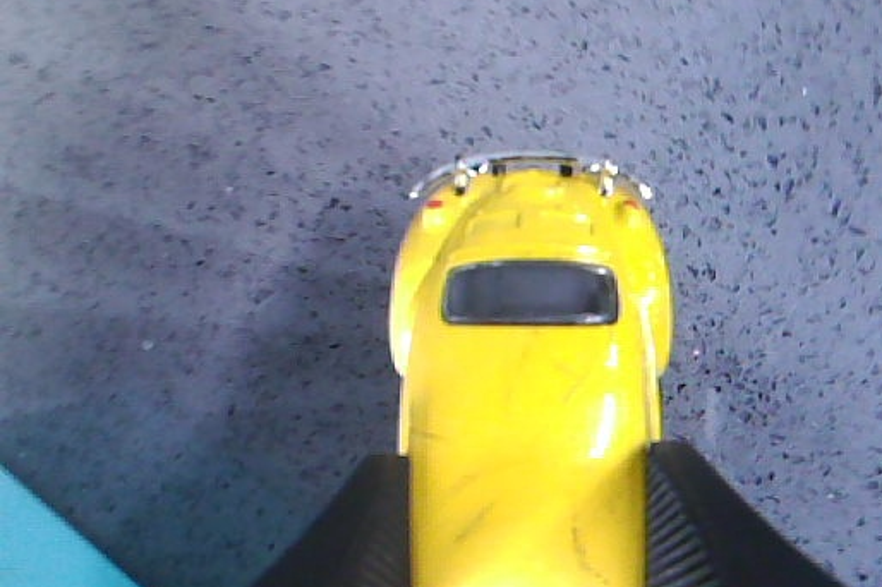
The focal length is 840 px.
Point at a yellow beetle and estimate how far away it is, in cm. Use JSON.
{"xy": [532, 299], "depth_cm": 11.5}
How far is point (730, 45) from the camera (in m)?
0.228
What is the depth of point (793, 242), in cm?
22.2
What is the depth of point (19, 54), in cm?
27.3
